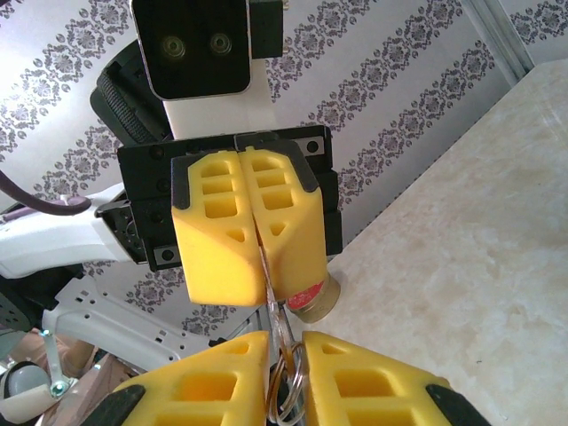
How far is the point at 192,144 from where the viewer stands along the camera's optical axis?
0.510 feet

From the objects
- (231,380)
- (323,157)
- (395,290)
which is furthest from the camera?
(395,290)

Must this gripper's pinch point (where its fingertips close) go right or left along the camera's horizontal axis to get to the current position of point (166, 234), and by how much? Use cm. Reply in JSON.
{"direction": "left", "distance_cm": 5.8}

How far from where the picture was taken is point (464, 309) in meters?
0.41

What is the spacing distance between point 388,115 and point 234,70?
0.65m

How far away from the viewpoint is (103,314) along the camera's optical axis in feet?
1.33

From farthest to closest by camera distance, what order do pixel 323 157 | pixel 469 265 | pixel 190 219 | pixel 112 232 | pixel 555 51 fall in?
1. pixel 555 51
2. pixel 469 265
3. pixel 112 232
4. pixel 323 157
5. pixel 190 219

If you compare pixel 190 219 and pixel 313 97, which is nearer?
pixel 190 219

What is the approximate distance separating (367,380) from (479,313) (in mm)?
387

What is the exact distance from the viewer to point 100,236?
0.29 meters

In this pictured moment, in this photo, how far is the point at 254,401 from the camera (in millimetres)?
60

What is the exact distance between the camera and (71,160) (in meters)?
0.64

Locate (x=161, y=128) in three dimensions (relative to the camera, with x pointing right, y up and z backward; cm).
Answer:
(-7.6, 5.5, -21.5)

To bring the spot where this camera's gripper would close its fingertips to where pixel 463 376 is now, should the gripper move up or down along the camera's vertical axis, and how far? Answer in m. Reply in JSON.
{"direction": "down", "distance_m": 0.129}

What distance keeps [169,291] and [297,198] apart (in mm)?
706

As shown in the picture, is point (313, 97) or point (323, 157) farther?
point (313, 97)

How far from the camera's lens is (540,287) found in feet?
1.19

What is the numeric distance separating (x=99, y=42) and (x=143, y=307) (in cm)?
52.3

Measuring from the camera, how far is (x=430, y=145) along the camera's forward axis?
0.76 m

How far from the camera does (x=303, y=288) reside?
111 millimetres

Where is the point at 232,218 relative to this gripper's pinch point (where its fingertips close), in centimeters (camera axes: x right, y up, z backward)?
(-1.7, 3.5, -1.5)

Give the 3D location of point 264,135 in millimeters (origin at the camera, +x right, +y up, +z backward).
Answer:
(-8, 36, -153)

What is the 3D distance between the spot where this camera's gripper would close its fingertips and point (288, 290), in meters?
0.02

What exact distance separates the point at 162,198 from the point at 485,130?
0.67m

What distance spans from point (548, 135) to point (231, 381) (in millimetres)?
626

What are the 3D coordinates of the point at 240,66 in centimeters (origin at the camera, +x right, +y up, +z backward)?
(-1.9, 6.4, -14.8)

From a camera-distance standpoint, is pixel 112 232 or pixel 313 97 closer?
pixel 112 232
